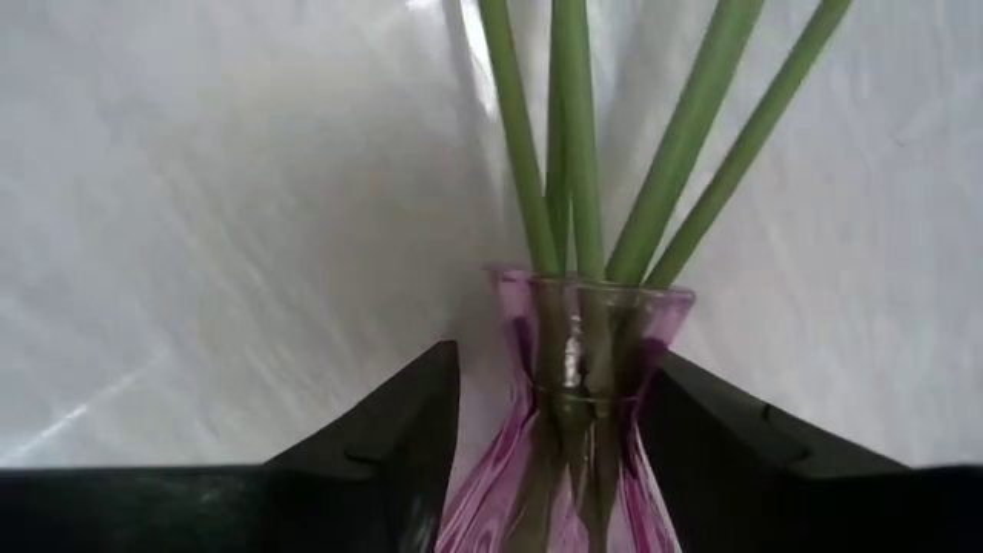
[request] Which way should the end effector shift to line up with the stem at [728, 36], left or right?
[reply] right
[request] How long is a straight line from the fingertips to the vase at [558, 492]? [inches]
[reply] 1.0 in
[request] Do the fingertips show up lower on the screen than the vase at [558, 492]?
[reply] no
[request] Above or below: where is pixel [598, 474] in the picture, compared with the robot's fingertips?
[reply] below
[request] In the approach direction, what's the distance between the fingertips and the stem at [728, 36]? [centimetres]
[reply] 1.4 cm
